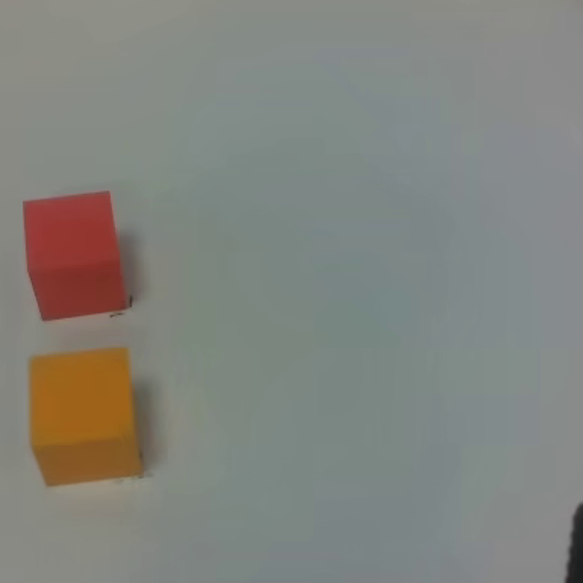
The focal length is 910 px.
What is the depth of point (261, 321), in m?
0.424
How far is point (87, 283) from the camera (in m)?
0.407
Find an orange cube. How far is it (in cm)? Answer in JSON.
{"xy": [84, 414], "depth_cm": 35.4}
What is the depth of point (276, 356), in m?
0.413
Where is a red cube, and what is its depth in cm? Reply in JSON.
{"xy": [70, 232], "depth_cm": 40.3}
